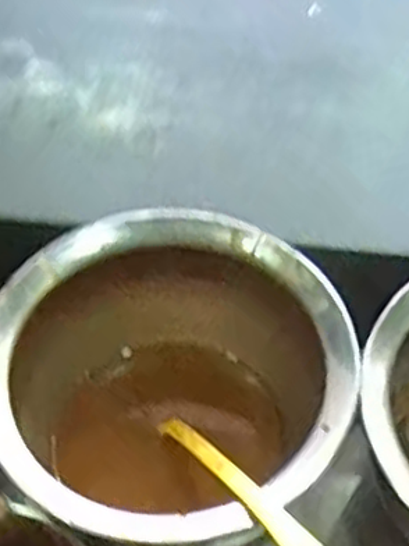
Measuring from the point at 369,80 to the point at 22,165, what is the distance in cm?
30.8

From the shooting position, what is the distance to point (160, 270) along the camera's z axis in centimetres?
68.9

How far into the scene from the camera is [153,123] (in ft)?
2.479

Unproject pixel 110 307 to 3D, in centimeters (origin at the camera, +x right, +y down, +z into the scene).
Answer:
(-7.6, 2.8, 70.0)

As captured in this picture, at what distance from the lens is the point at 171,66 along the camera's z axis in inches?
32.27

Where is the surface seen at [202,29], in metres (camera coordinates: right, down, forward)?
(-0.003, -0.226, 0.862)

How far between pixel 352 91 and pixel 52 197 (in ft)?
0.900

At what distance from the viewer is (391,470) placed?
562 mm

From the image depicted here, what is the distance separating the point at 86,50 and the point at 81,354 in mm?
284

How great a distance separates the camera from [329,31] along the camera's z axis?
32.63 inches

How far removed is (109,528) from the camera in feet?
1.751

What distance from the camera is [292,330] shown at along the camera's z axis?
0.700 meters

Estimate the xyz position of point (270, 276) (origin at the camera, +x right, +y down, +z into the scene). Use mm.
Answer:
(49, 3, 660)

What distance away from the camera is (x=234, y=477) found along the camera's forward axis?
0.552 meters

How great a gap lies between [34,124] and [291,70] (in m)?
0.230

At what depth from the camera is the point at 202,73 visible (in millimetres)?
810

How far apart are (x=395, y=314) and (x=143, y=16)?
1.383 ft
